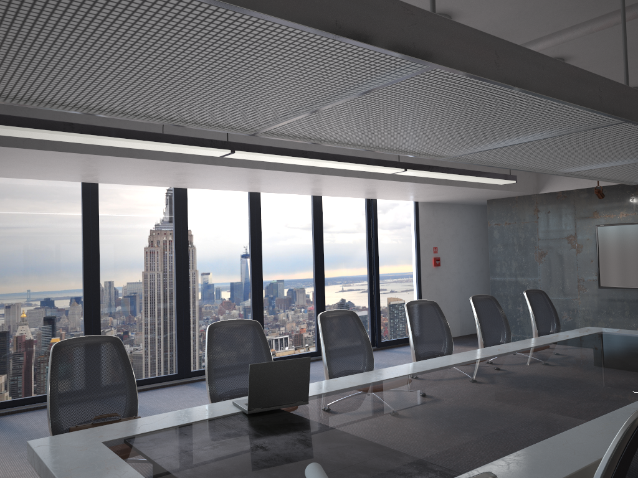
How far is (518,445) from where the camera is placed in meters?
2.39

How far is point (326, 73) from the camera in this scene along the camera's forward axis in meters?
2.17

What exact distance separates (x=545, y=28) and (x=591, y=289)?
5.31 metres

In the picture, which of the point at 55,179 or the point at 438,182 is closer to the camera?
the point at 55,179

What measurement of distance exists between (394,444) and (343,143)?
187 centimetres

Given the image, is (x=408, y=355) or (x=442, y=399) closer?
(x=442, y=399)

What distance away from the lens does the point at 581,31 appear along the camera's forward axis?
12.8ft

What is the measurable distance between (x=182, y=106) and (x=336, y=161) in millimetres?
2642

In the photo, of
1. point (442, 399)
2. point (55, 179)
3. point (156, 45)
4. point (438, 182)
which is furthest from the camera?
point (438, 182)

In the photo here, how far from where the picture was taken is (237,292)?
7813 mm

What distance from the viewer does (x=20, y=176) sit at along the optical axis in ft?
19.1

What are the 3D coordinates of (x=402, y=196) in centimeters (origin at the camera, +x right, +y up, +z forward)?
(135, 69, 893)

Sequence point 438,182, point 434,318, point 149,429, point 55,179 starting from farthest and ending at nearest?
point 438,182 > point 55,179 > point 434,318 > point 149,429

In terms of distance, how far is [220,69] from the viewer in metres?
2.10

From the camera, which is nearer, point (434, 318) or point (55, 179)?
point (434, 318)

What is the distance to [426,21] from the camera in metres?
2.03

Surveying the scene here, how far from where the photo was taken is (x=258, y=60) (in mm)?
2017

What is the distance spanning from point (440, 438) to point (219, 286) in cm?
548

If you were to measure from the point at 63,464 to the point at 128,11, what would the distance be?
6.04 ft

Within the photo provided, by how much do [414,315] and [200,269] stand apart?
11.5 feet

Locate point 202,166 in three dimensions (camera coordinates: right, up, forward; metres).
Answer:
(-1.17, 0.73, 5.55)

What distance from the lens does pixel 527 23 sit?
14.0 feet

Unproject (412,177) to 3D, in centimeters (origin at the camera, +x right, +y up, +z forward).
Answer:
(123, 82, 728)
